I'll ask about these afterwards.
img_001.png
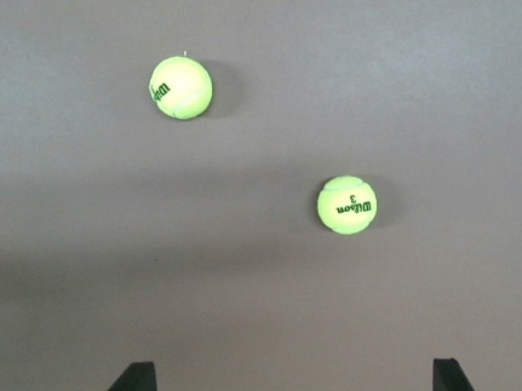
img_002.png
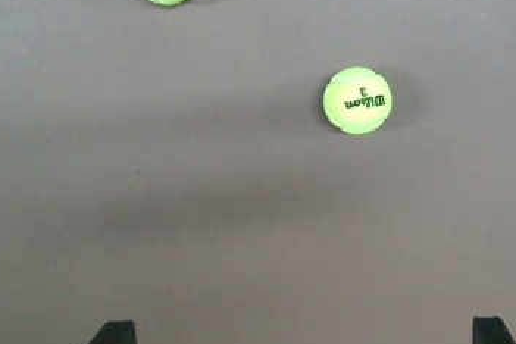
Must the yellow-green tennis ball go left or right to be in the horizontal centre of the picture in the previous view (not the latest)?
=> right
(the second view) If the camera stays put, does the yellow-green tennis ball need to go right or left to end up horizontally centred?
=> left
